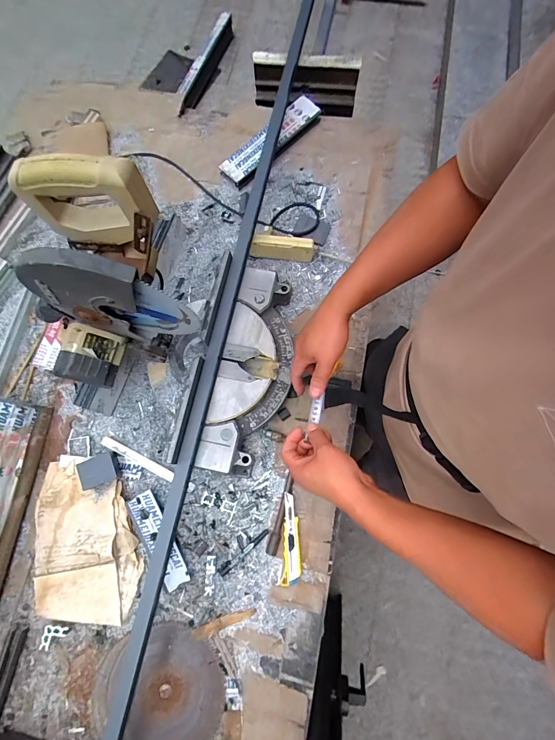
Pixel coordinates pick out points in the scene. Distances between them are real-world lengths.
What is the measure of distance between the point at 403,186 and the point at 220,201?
131.9cm

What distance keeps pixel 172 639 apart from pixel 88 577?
222 mm

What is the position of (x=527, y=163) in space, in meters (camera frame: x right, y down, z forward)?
(0.208, -0.171, 0.284)

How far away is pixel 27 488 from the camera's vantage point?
758 millimetres

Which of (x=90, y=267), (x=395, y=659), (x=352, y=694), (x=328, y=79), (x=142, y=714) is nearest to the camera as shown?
(x=90, y=267)

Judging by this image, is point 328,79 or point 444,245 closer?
point 444,245

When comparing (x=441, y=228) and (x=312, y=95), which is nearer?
(x=441, y=228)

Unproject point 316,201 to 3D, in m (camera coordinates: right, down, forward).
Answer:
(0.108, -0.469, 0.950)

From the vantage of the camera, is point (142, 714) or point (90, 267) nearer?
point (90, 267)

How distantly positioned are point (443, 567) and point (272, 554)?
0.45 m

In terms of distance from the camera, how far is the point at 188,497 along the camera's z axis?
77.1 centimetres

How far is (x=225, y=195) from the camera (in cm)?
96.0

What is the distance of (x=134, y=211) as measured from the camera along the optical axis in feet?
1.37

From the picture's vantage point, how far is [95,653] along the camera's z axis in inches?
28.23

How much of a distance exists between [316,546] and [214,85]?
8.759 ft

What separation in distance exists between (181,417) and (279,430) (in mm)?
234

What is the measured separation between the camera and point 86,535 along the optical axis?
748 mm

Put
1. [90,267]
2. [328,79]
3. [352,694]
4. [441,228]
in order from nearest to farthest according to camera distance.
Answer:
1. [90,267]
2. [441,228]
3. [352,694]
4. [328,79]

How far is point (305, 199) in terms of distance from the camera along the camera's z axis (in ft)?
3.12

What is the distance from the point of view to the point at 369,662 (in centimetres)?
128.0

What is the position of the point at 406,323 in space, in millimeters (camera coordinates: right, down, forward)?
(619, -225, 1644)

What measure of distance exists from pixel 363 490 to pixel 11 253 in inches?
41.19

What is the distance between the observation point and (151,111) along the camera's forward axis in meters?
1.06
